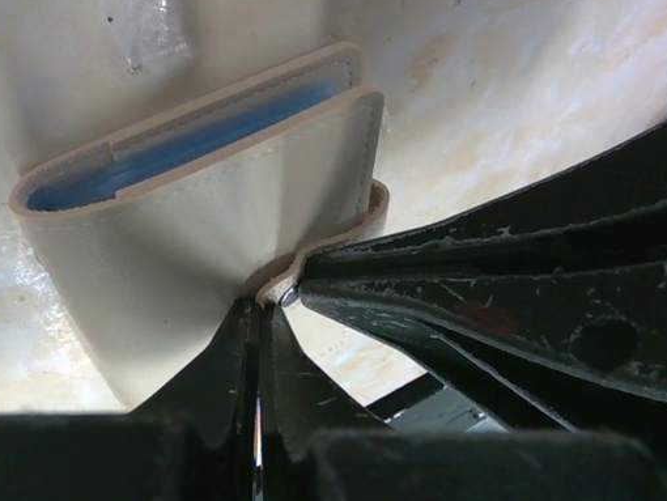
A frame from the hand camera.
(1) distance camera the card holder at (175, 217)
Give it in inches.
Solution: approx. 4.3 in
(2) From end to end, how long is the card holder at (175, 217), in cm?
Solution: approx. 7.7 cm
